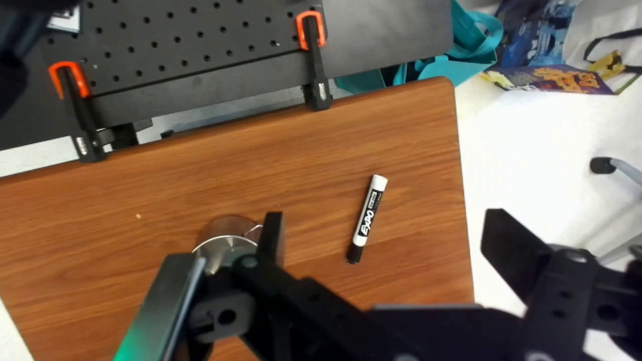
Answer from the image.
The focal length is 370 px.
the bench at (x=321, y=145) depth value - 452 millimetres
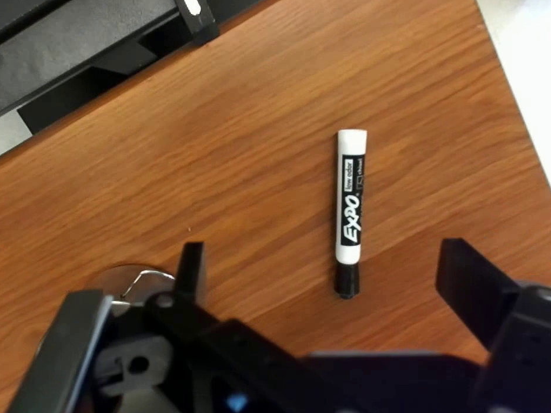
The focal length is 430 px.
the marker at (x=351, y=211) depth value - 304 millimetres
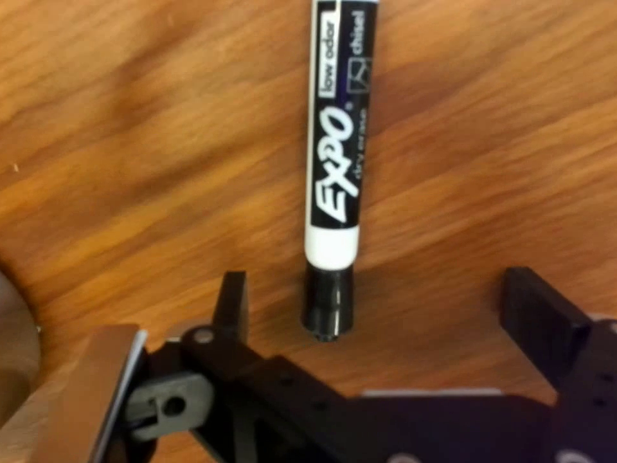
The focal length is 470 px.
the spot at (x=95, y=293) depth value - 185 millimetres
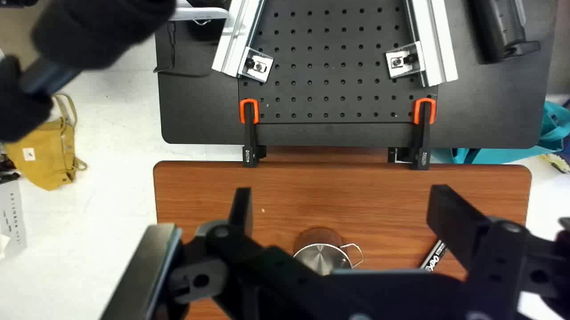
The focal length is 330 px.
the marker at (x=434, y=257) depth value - 523 millimetres
